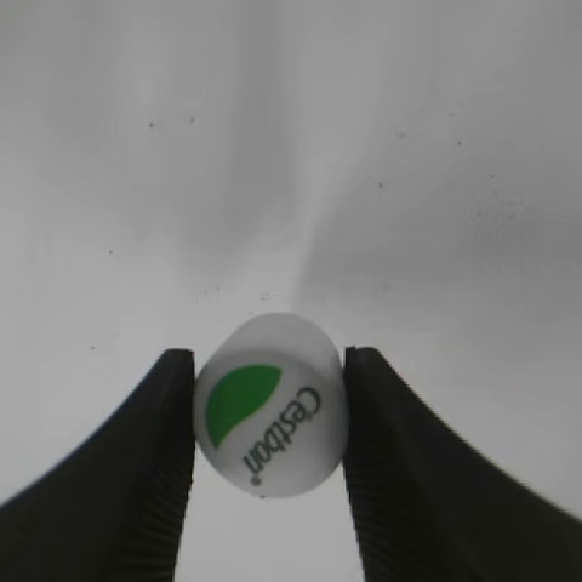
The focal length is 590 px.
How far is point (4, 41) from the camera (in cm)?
13.0
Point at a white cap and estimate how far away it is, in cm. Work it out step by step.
Position in the image: (270, 404)
Edges: (271, 314), (271, 497)
Apparent size = 497 − 314 = 183 px
True size ≈ 3.6 cm
Distance = focal length × true size ÷ apparent size = 590 × 3.6 ÷ 183 = 11.6 cm
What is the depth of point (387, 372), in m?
0.105
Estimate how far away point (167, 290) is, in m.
0.148
